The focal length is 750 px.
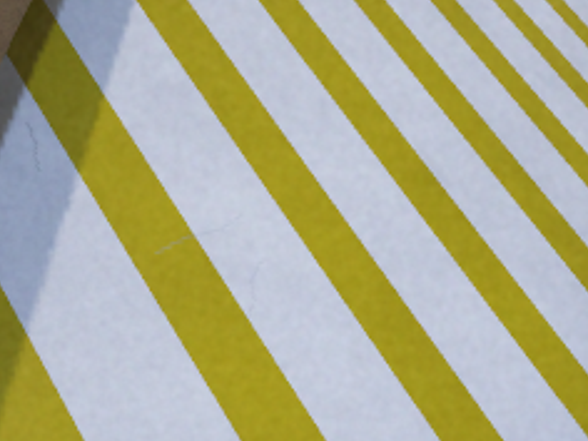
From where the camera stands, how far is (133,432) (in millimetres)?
152

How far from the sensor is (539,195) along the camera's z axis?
0.289m

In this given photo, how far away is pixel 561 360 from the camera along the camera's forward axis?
232 millimetres

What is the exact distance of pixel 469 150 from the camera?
28.6 centimetres

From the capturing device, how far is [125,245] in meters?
0.183

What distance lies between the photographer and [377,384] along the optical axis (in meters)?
0.190
